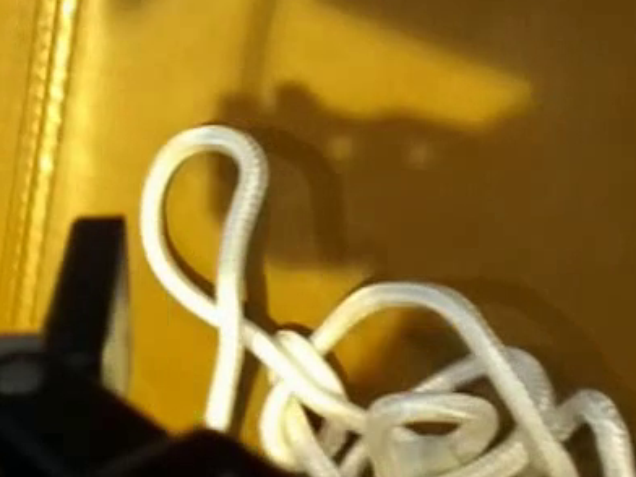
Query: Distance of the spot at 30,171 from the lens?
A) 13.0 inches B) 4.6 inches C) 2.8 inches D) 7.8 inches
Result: A
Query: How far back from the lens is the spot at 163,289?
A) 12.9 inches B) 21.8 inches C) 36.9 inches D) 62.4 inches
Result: A
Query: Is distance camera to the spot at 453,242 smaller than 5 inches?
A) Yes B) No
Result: B
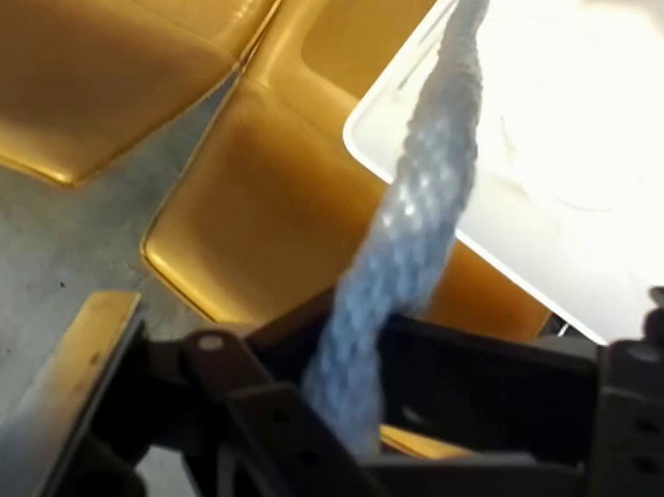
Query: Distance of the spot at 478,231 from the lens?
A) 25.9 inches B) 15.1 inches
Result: A
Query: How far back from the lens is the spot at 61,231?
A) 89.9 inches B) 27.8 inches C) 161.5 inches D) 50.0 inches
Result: B
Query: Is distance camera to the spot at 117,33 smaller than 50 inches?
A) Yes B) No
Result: A
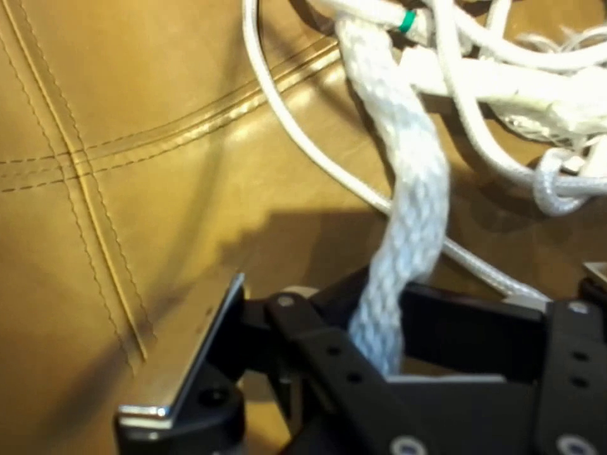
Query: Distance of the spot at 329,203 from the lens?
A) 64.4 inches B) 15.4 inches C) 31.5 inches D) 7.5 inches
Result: D
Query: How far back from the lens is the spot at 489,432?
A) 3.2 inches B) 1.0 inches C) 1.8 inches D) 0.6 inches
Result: A
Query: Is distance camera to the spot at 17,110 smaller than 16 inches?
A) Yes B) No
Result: A
